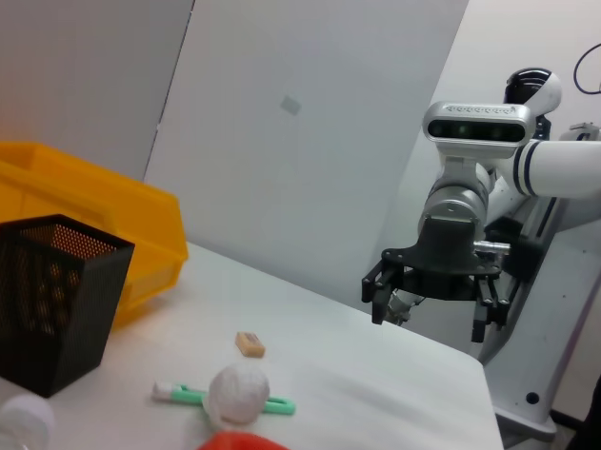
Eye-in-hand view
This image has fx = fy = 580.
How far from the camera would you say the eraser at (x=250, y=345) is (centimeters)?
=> 59.6
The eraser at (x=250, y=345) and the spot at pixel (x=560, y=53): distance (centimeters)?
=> 242.3
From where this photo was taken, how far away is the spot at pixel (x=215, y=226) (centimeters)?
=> 96.8
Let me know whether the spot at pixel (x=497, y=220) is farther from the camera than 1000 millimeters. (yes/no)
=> yes
